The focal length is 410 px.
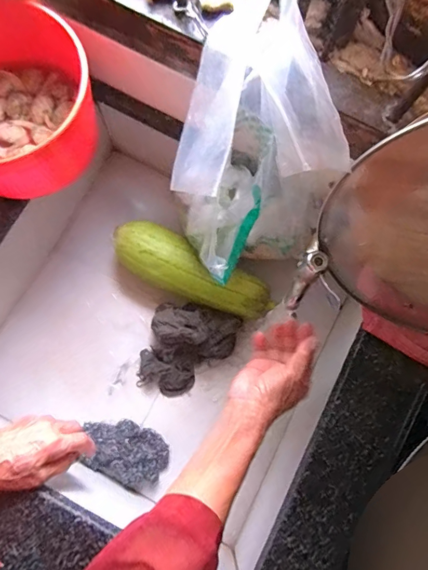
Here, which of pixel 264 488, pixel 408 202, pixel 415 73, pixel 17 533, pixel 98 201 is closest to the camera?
pixel 415 73

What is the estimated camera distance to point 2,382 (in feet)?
2.105

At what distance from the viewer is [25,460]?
1.393 feet

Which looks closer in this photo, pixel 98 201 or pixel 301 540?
pixel 301 540

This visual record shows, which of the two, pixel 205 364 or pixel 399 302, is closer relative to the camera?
pixel 399 302

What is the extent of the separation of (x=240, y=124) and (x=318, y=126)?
15.7cm

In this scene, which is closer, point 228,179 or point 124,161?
point 228,179

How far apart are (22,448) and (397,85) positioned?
534 mm

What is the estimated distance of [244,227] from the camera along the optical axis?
443mm

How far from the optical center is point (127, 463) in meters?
0.586

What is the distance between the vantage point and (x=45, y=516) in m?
0.436

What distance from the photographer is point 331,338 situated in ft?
2.161

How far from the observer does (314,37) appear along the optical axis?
0.413 m

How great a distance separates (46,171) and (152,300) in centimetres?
29.1

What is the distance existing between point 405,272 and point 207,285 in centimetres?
27.3

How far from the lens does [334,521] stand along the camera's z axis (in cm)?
44.2

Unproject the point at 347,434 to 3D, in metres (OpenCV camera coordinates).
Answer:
(0.152, 0.170, 0.464)

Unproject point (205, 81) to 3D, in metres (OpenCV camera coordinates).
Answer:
(-0.007, -0.157, 0.315)

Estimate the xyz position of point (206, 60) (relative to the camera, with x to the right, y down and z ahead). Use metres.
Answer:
(-0.006, -0.169, 0.306)

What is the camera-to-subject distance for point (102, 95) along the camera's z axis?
1.794ft

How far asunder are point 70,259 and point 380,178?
20.46 inches

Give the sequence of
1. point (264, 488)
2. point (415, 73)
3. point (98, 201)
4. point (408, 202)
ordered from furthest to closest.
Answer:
point (98, 201) > point (264, 488) > point (408, 202) > point (415, 73)

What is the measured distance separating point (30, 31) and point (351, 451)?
2.038 ft
